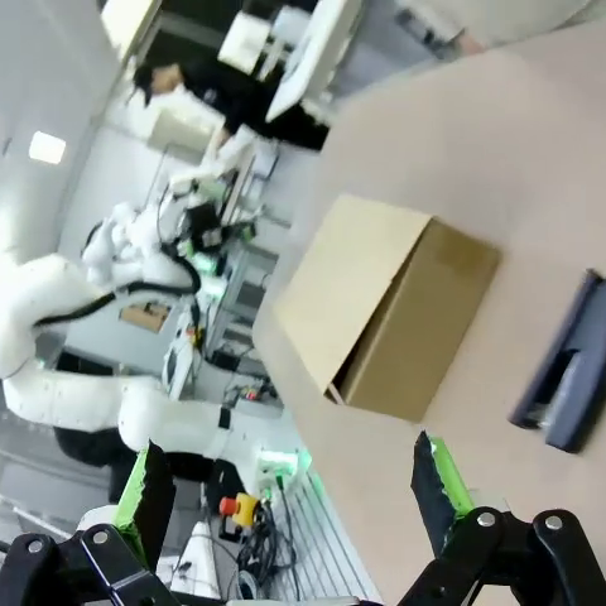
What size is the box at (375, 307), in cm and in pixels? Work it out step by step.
True size ≈ 18.4 cm
Endpoints: (331, 395), (424, 213)
Apparent size = sqrt((424 - 331)^2 + (395 - 213)^2) = 204 px
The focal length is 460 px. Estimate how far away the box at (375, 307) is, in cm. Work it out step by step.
Depth = focal length * true size / apparent size = 460 * 18.4 / 204 = 41.5 cm
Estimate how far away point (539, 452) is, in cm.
29.0
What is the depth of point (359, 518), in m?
0.473
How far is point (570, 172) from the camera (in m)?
0.330
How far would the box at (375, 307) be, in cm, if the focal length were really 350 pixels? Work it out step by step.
Depth = focal length * true size / apparent size = 350 * 18.4 / 204 = 31.6 cm
